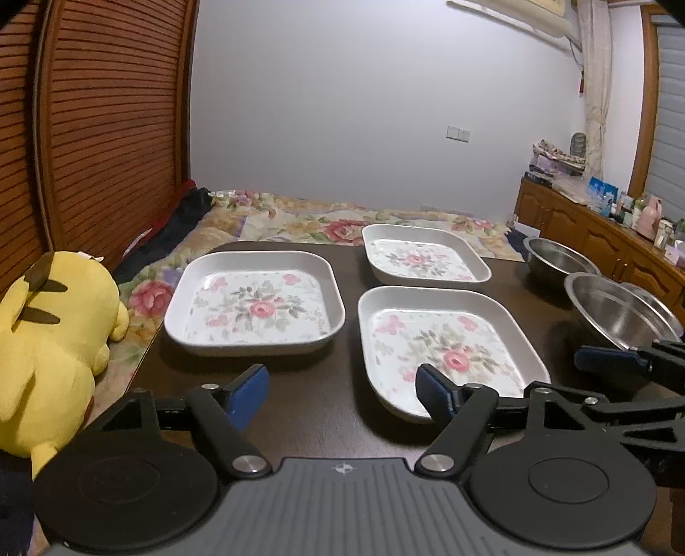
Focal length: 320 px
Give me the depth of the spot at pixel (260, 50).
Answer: Roughly 1481 mm from the viewpoint.
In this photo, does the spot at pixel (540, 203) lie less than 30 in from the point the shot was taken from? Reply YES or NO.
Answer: NO
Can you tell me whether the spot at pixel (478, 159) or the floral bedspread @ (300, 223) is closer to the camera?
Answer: Going with the floral bedspread @ (300, 223).
